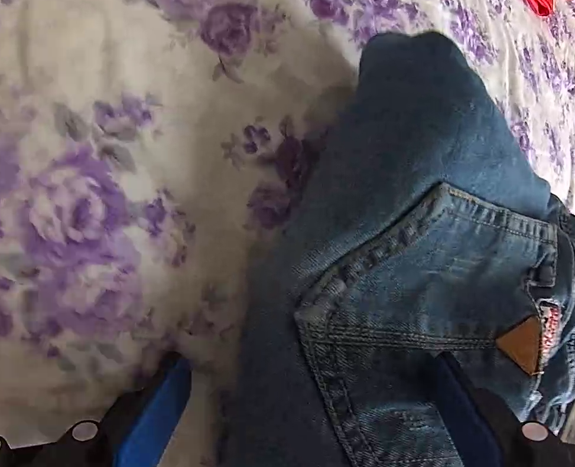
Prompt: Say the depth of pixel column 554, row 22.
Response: 293 mm.

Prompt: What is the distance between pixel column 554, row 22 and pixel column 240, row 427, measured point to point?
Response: 500 mm.

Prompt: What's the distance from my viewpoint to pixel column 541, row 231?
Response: 124 mm.

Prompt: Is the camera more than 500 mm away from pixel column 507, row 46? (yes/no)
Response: No.

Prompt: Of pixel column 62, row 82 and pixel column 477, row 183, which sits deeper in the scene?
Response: Pixel column 477, row 183.

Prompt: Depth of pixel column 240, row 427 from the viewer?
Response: 101 mm.

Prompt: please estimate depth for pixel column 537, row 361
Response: 111 mm.

